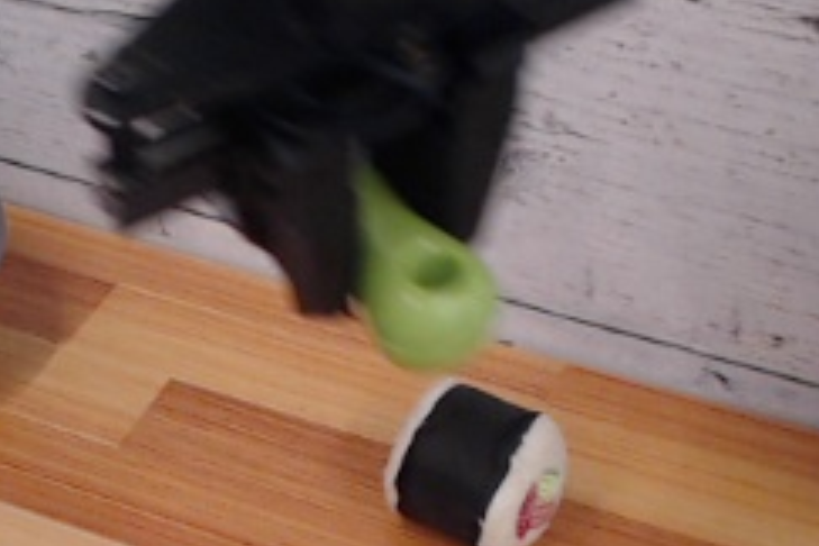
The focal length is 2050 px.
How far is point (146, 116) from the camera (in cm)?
32.4
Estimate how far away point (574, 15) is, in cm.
35.8
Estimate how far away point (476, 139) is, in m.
0.356
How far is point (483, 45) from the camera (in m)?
0.342
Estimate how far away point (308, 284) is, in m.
0.367
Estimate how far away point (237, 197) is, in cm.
37.6
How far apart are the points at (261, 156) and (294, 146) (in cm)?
0.8
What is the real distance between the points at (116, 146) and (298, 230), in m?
0.038
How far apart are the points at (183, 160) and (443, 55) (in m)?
0.049
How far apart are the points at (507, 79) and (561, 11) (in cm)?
2.0
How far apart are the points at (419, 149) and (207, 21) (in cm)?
6.1
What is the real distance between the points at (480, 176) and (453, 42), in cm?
2.8
